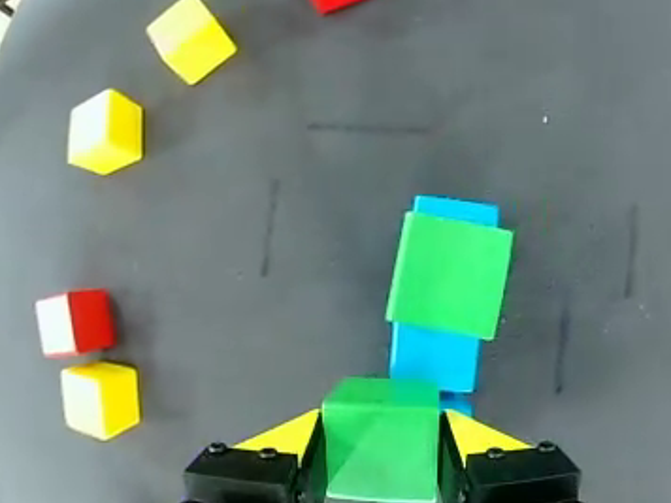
Operator: Is it more than 31 centimetres from the camera to pixel (391,153)?
Robot: no
Operator: ok so pixel (306,259) and pixel (308,449), which one is further away from the camera in this shot
Robot: pixel (306,259)
Operator: Estimate how far from the lens pixel (168,121) is. In cm, please.
Robot: 18.8 centimetres
